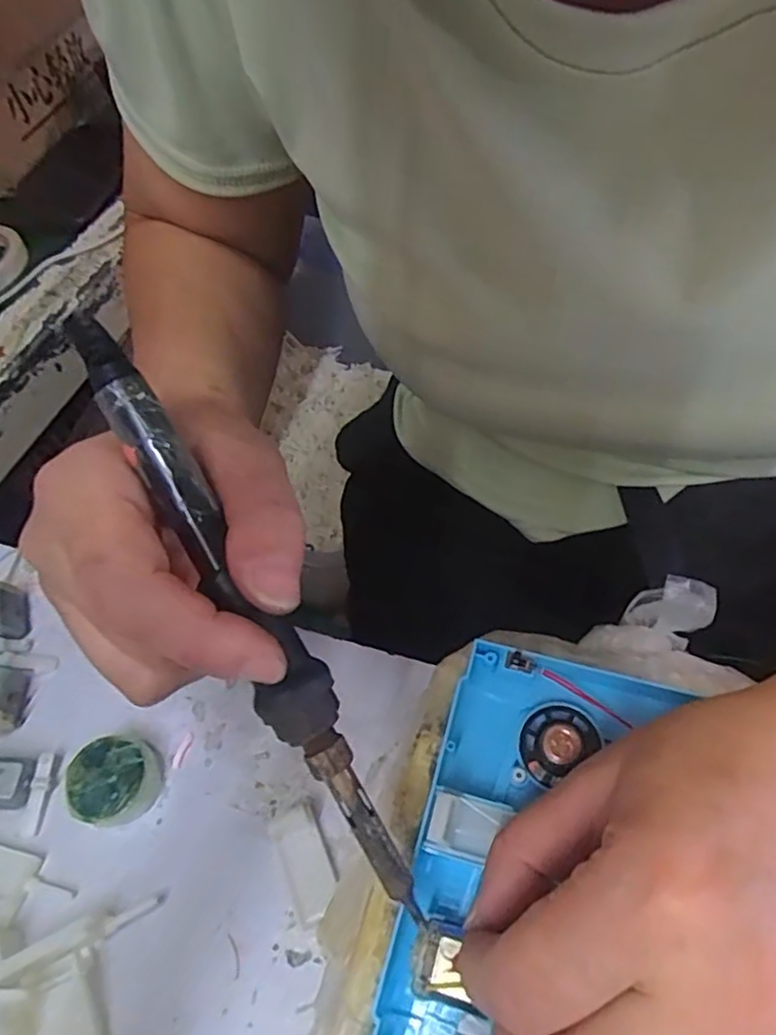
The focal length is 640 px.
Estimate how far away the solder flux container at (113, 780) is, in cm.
25.9
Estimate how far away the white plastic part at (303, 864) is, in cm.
24.5
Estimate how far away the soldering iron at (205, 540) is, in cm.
18.4
